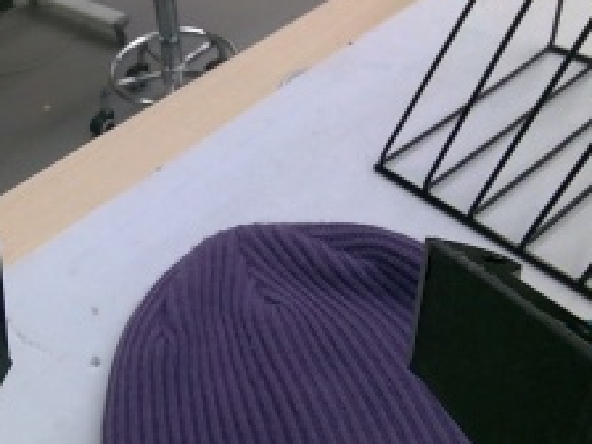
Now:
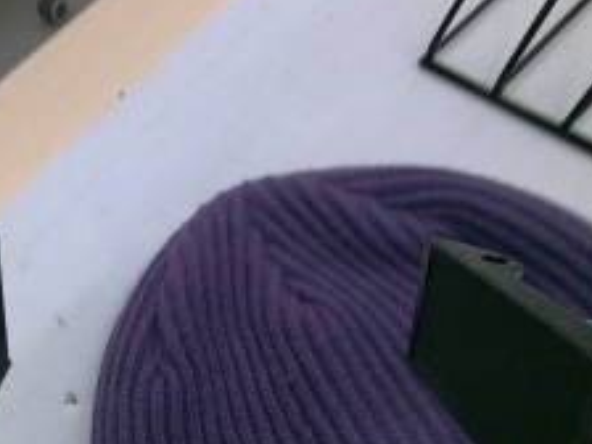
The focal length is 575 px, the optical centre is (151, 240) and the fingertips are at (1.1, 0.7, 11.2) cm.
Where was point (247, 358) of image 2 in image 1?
[225, 334]
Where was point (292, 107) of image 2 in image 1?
[280, 186]
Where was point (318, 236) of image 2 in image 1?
[284, 263]
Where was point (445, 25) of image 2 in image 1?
[392, 144]
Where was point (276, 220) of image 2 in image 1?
[256, 250]
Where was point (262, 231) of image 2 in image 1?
[246, 256]
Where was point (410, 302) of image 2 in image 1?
[344, 311]
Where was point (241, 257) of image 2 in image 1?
[229, 270]
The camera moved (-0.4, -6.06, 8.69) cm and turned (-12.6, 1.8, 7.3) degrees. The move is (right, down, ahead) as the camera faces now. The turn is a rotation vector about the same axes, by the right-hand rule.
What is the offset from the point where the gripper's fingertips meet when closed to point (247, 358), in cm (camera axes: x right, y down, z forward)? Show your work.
Same point in image 1: (225, 334)
Lens distortion: small
Corrected for the turn = (225, 334) rotated by (12.6, -1.8, -7.3) degrees = (209, 198)
Parallax in y = 198 - 358 = -160 px
Pixels from centre = 198 - 240 = -42 px
Depth = (focal length * move down - pixels from centre * move ahead) / parallax = (575 * (-6.06) - (-42) * 8.69) / (-160) = (-3484.5 - (-364.98)) / (-160) = -3119.52 / (-160) = 19.5 cm
Right of the camera = (x - centre x) * depth / focal length = (247 - 151) * 19.5 / 575 = 3.3 cm
Down from the camera = (y - centre y) * depth / focal length = (358 - 240) * 19.5 / 575 = 4.0 cm
Offset = (right, down, depth) - fingertips = (3.3, 4.0, 19.5) - (1.1, 0.7, 11.2) = (2.2, 3.3, 8.3) cm
Would the fingertips close on that exact spot? no
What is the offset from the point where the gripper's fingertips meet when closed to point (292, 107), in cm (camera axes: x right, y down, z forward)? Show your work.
Same point in image 1: (280, 186)
Lens distortion: small
Corrected for the turn = (280, 186) rotated by (12.6, -1.8, -7.3) degrees = (251, 39)
Parallax in y = 39 - 107 = -68 px
Pixels from centre = 39 - 240 = -201 px
Depth = (focal length * move down - pixels from centre * move ahead) / parallax = (575 * (-6.06) - (-201) * 8.69) / (-68) = (-3484.5 - (-1746.69)) / (-68) = -1737.81 / (-68) = 25.6 cm
Right of the camera = (x - centre x) * depth / focal length = (292 - 151) * 25.6 / 575 = 6.3 cm
Down from the camera = (y - centre y) * depth / focal length = (107 - 240) * 25.6 / 575 = -5.9 cm
Offset = (right, down, depth) - fingertips = (6.3, -5.9, 25.6) - (1.1, 0.7, 11.2) = (5.2, -6.6, 14.4) cm
Would the fingertips close on that exact spot? no
